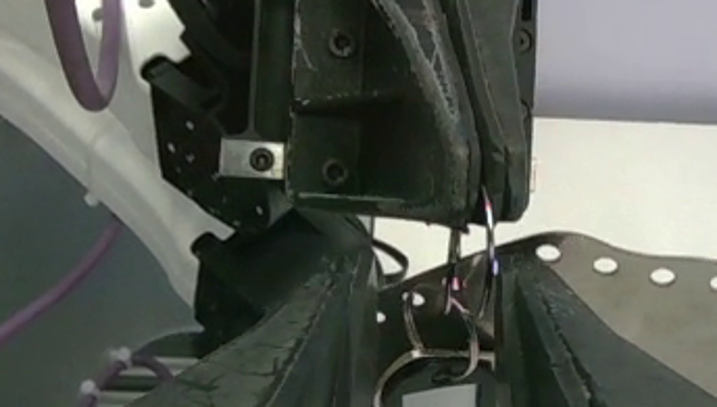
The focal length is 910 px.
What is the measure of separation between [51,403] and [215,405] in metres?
0.499

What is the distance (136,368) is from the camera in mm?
558

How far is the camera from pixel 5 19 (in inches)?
16.80

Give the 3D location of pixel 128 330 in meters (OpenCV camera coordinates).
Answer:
(-0.141, 0.079, 0.584)

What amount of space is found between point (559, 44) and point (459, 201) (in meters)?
0.582

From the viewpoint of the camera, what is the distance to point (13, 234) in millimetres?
642

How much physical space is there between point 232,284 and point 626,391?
1.131ft

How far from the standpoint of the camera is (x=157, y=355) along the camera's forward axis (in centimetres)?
56.4

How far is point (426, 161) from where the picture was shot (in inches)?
6.13

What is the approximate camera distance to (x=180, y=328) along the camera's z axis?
1.909ft

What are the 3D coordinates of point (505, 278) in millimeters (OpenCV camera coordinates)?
(22, 11, 136)

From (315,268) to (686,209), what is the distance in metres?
0.348

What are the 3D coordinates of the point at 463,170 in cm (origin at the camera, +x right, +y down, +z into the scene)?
(1.7, -0.5, 14.4)

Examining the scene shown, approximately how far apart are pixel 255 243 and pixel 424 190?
275 millimetres

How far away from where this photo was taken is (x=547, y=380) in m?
0.095

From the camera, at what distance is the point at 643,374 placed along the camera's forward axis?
0.092 m

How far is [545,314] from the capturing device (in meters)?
0.113

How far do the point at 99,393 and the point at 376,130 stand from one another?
40.3 centimetres
